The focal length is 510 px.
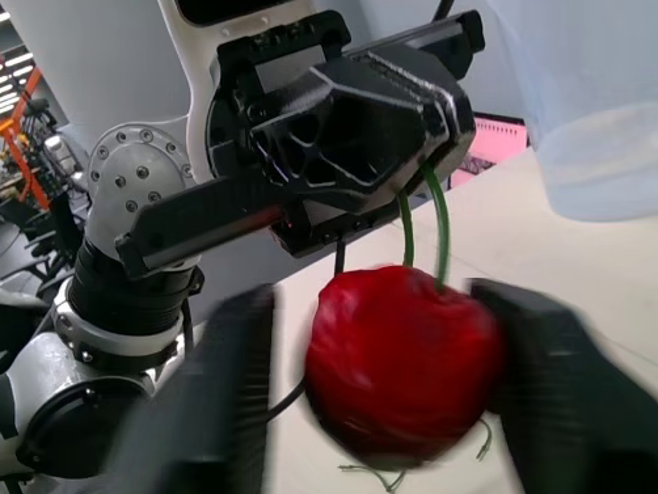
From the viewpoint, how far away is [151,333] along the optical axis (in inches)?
10.74

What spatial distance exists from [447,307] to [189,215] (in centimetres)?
7.1

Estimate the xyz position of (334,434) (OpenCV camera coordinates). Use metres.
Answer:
(0.001, 0.029, 0.078)

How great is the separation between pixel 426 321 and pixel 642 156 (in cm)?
52.2

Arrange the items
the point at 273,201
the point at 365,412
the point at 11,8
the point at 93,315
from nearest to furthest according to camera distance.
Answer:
1. the point at 365,412
2. the point at 273,201
3. the point at 93,315
4. the point at 11,8

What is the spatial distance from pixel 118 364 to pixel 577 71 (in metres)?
0.479

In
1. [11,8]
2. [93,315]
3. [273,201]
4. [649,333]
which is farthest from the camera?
[11,8]

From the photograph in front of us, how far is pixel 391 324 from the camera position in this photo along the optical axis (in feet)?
0.251

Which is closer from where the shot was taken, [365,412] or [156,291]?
[365,412]

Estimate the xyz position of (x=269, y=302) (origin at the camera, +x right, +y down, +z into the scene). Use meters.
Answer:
(-0.010, 0.009, 0.082)

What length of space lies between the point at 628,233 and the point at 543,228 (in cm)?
9.0

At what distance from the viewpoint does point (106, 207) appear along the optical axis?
22.4 cm

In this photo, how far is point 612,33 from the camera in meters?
0.469

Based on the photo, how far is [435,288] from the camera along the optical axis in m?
0.084

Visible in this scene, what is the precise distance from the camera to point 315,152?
0.346 feet

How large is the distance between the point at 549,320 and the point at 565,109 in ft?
1.691

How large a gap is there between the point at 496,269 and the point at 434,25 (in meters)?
0.424

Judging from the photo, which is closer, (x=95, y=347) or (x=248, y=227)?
(x=248, y=227)

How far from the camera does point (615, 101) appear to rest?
1.612ft

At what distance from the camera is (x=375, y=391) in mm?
73

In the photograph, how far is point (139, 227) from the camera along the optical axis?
0.125 m

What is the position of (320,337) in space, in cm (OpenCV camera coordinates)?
(-0.1, 1.4, 8.0)

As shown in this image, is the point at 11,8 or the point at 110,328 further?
the point at 11,8
